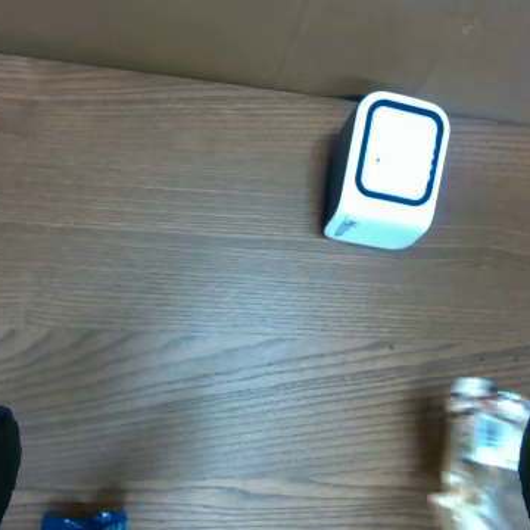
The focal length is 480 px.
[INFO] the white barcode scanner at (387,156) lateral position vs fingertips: 11 centimeters to the right
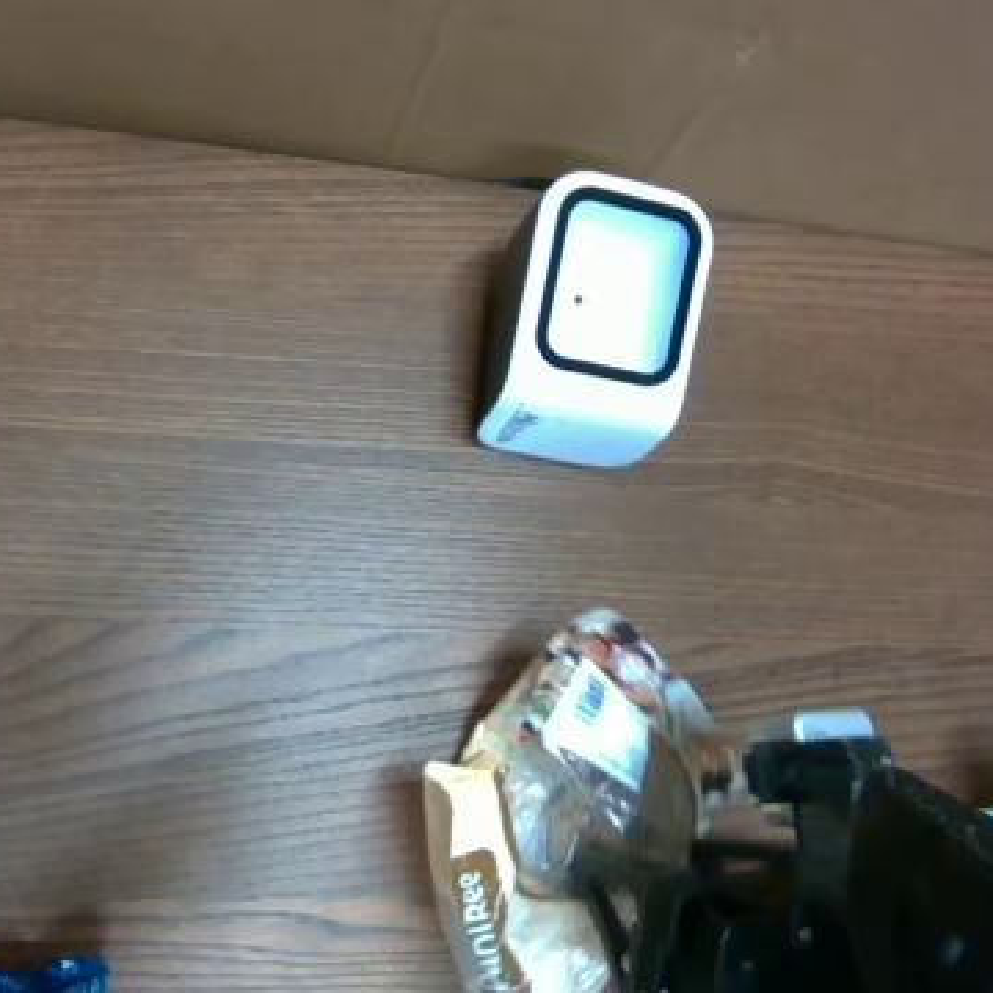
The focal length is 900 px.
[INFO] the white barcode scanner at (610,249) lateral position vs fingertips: 11 centimeters to the right
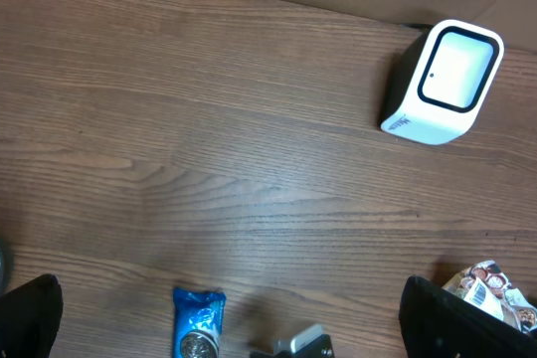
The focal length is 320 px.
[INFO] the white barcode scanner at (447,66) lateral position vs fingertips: 25 centimeters to the right
